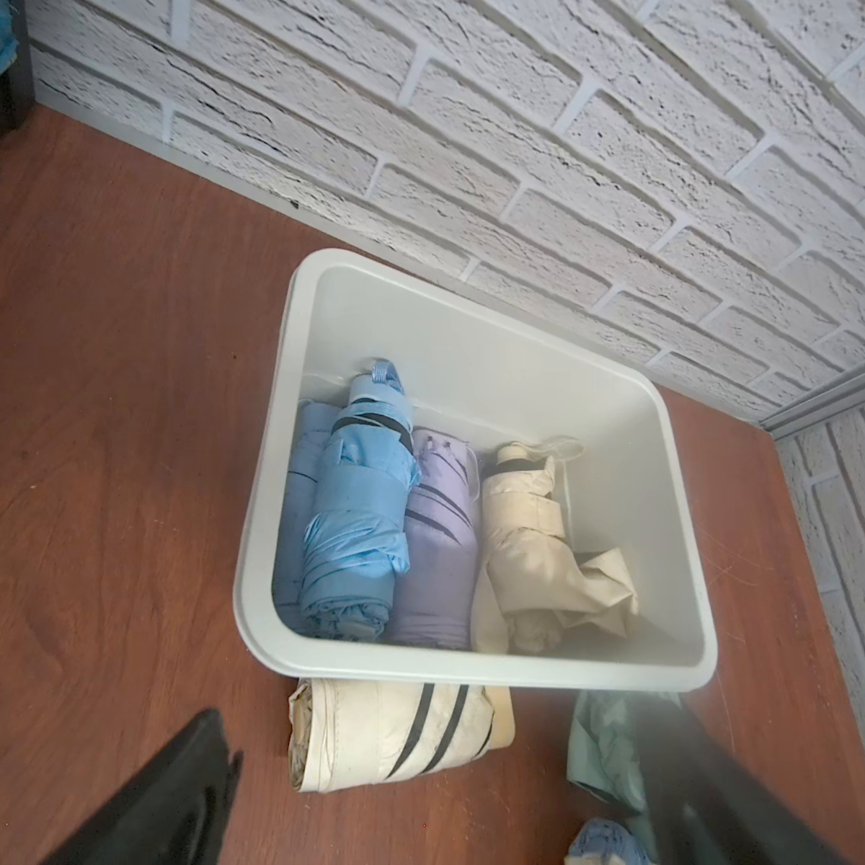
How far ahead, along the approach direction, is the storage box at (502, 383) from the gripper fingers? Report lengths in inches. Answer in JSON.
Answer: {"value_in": 11.8}
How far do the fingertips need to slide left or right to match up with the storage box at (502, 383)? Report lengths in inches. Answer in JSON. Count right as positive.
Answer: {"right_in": 1.9}
